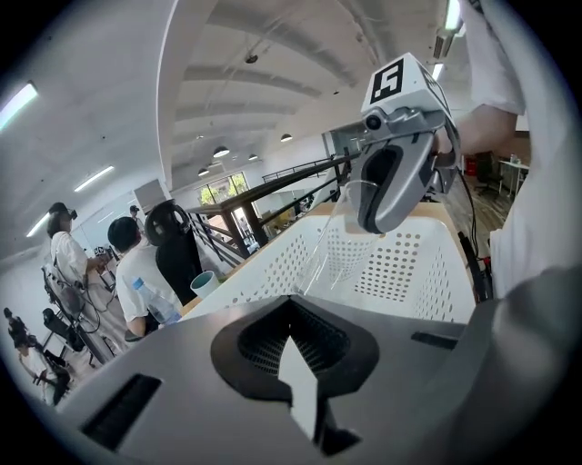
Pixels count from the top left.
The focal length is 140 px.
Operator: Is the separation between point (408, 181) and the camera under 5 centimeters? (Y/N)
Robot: N
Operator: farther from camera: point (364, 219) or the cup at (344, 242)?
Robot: cup at (344, 242)
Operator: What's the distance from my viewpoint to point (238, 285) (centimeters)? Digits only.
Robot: 20.7
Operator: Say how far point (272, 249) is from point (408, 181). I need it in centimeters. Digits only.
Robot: 22.0
